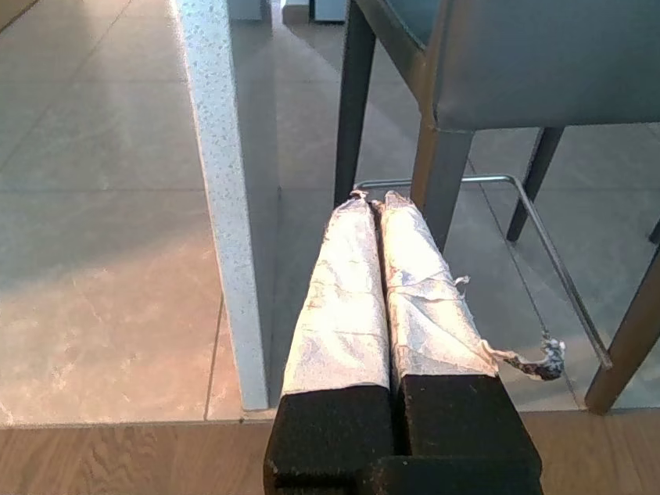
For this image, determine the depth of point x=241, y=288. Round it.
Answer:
roughly 23 inches
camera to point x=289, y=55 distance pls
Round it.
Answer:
roughly 70 inches
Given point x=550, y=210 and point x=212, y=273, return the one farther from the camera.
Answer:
point x=550, y=210
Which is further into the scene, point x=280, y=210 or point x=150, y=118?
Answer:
point x=150, y=118
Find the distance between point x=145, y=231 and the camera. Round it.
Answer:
roughly 43 inches
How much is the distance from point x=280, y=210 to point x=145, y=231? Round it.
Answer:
roughly 12 inches
